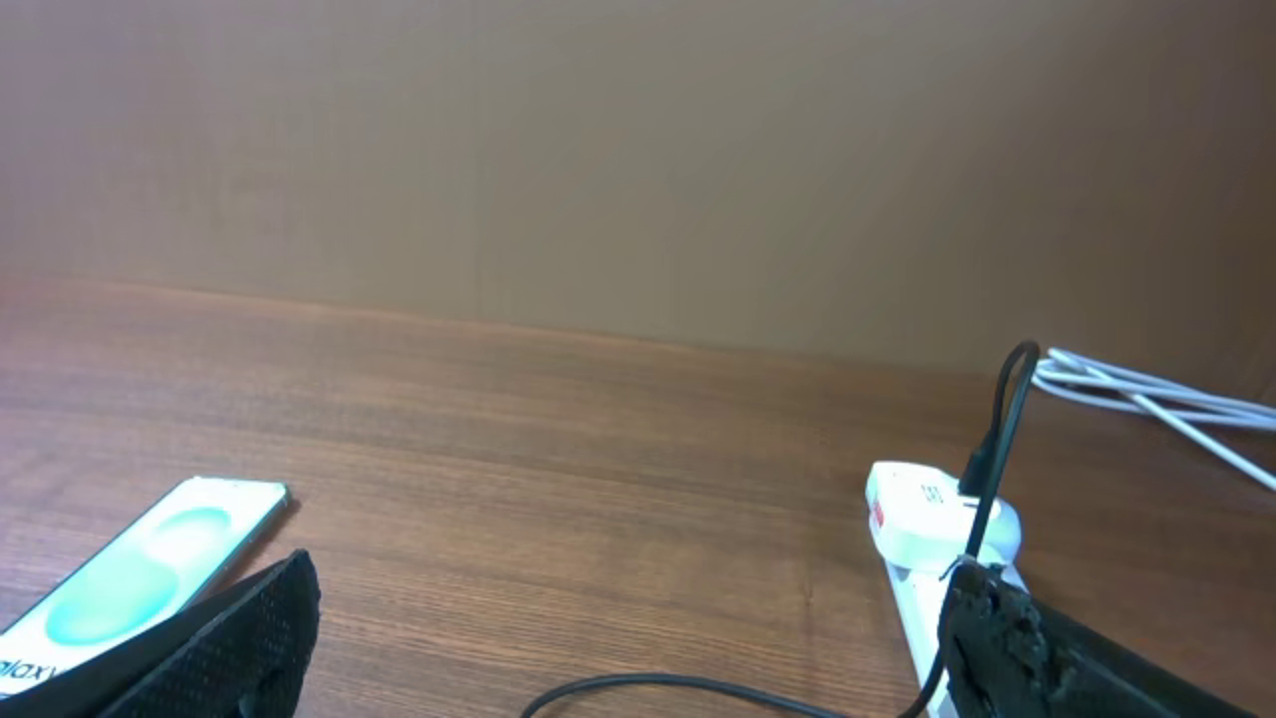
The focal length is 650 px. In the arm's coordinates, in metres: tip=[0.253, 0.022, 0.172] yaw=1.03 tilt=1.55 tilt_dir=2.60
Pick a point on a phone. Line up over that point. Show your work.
Phone: pixel (156, 567)
Spot straight below the gripper: below the image
Gap right in the image ≈ -0.231 m
Gap up in the image ≈ 0.174 m
Image right, in the arm's axes = (cos(yaw), sin(yaw)) = (cos(1.03), sin(1.03)) = (0.515, 0.857)
Image up, in the arm's axes = (-sin(yaw), cos(yaw)) = (-0.857, 0.515)
Move = gap right × image right + gap up × image up = -0.231 × (0.515, 0.857) + 0.174 × (-0.857, 0.515) = (-0.268, -0.108) m
New position = tip + move = (0.253, 0.022) + (-0.268, -0.108) = (-0.015, -0.086) m
Distance to move = √((-0.268)² + (-0.108)²) = 0.289 m
Lined up already (within 0.02 m)? 0.289 ≥ 0.02, so no
